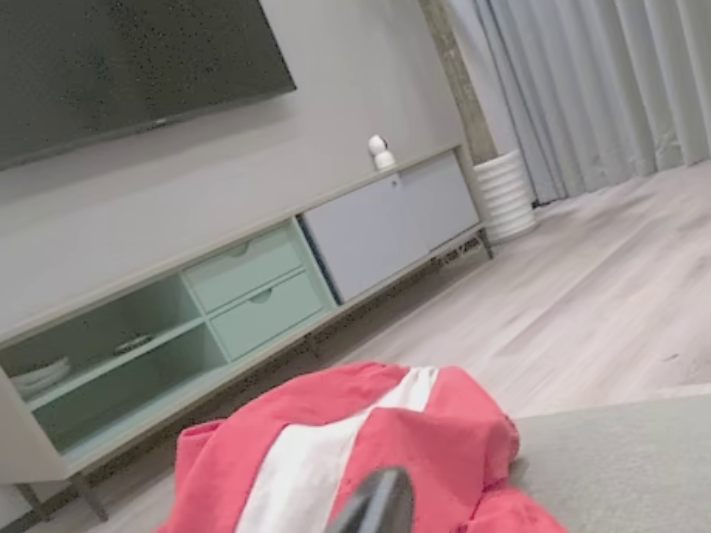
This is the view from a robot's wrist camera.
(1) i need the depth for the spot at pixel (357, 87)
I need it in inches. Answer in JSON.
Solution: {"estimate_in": 138.4}
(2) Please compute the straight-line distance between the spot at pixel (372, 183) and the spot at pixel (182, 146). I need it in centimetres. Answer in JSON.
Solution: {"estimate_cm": 62.5}
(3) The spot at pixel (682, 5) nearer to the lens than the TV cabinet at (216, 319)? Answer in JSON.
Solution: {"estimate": false}
